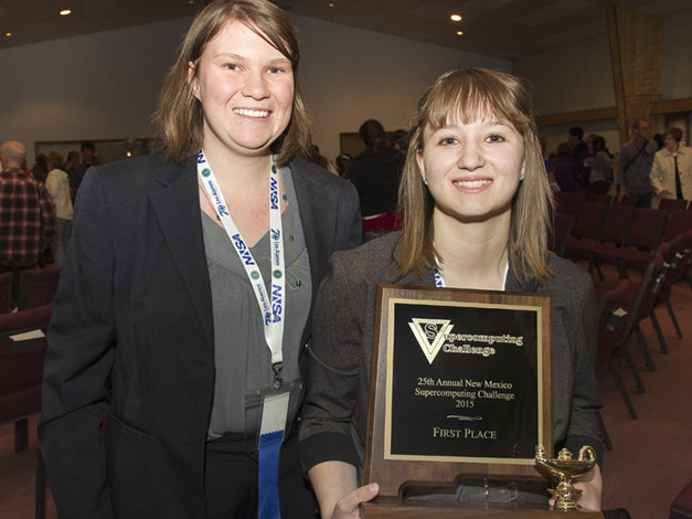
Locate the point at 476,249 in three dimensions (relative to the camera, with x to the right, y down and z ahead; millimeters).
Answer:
(298, -24, 1416)

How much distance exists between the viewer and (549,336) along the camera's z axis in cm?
123

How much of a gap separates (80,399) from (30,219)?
5.32 meters

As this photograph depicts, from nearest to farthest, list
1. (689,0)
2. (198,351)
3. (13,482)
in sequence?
(198,351)
(13,482)
(689,0)

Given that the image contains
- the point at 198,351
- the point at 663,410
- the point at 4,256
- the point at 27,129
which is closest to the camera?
the point at 198,351

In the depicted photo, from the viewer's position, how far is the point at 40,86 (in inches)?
648

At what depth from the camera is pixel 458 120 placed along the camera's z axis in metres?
1.30

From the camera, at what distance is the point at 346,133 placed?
59.9ft

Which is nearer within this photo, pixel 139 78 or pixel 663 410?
pixel 663 410

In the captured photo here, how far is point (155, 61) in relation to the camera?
1677 cm

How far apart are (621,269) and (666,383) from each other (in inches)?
89.9

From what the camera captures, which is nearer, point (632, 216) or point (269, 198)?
point (269, 198)

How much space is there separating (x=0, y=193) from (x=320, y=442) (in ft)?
18.7

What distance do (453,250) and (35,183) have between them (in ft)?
19.0

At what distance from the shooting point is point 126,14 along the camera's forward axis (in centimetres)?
1524

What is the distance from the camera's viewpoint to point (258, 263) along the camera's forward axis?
60.2 inches

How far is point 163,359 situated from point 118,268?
23 cm

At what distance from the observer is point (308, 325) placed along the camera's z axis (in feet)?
5.06

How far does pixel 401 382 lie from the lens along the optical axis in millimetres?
1191

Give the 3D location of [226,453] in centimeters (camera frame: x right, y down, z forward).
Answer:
(-29, 47, 149)

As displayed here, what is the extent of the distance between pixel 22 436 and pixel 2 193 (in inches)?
118

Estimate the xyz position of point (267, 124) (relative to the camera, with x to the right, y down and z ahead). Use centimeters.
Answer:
(-19, -32, 146)

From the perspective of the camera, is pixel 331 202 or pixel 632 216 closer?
pixel 331 202
